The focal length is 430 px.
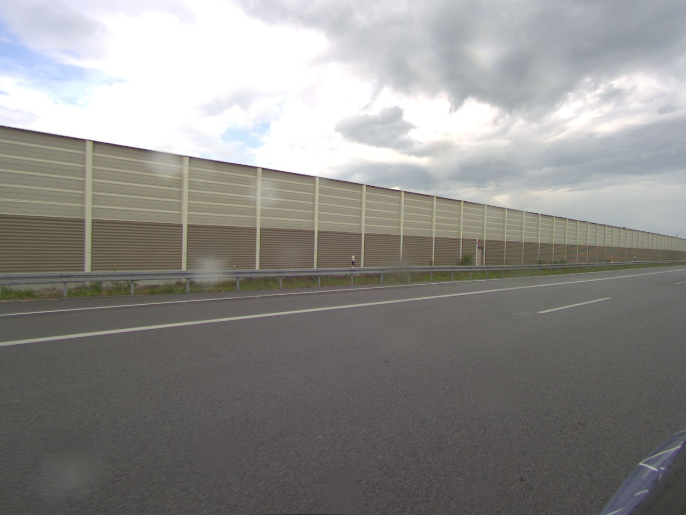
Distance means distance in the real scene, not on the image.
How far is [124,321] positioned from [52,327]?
50.5 inches

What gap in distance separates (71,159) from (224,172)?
666 centimetres

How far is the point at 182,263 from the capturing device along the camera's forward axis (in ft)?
62.1

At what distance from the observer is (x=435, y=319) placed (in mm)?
9598

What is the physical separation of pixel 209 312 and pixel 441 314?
5630mm

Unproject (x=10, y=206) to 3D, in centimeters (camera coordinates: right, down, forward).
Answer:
(-1193, -175, 1442)

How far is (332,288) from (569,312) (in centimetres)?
846

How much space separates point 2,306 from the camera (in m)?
10.5

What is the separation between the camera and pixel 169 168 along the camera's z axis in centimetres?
1845

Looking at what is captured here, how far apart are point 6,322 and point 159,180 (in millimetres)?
11160

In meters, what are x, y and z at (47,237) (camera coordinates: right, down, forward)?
(-11.03, -0.71, 15.10)

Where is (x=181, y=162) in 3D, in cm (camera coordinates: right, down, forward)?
(-735, -416, 1879)

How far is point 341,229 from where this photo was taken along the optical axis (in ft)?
85.8

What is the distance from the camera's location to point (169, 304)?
1117cm

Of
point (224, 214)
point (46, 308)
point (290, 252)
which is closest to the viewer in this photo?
point (46, 308)

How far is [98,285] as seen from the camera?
15.8 m

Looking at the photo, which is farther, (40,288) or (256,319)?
(40,288)

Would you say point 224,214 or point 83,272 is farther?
point 224,214

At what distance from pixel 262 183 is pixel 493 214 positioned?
25067 mm

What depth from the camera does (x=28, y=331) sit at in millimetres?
7152

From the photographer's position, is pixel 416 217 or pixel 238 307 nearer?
pixel 238 307

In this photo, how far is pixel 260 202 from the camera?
2171cm

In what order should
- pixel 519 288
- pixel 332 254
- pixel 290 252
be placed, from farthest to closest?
pixel 332 254, pixel 290 252, pixel 519 288
